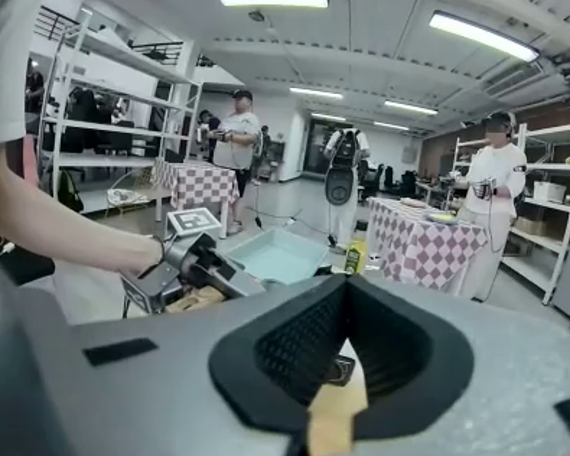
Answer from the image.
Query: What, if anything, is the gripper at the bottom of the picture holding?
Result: Nothing that can be clearly seen
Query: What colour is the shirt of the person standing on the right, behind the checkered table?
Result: White
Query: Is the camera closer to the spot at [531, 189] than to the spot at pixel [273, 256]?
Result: no
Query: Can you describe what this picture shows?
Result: A wide-angle view of a bright indoor workspace where several people stand among checkered tables and metal shelves, with a light blue-green tub in the middle and gripper hardware in the foreground.
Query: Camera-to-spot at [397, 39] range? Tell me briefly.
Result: Roughly 1.95 m.
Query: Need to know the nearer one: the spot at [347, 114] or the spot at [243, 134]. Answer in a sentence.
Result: The nearer one is the spot at [243, 134].
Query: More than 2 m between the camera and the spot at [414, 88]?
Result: yes
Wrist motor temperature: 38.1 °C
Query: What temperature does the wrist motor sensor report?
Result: 38.1 °C
